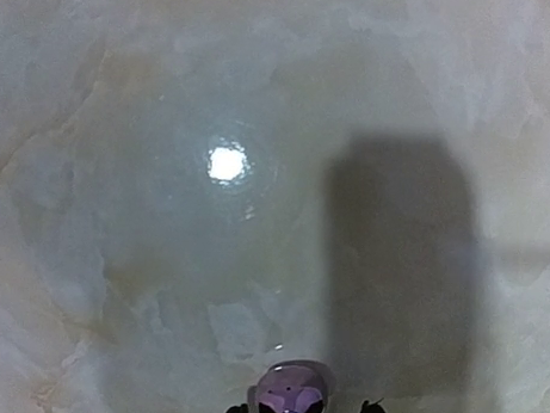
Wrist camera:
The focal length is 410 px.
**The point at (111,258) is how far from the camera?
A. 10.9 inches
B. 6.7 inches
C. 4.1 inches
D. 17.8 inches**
C

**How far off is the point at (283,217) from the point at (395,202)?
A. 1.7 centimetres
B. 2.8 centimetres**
B

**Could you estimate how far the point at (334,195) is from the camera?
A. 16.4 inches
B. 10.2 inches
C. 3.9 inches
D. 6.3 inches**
C

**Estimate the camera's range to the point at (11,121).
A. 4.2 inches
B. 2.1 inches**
A

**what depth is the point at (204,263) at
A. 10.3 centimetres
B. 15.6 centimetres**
A

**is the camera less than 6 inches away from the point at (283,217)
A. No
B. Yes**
B

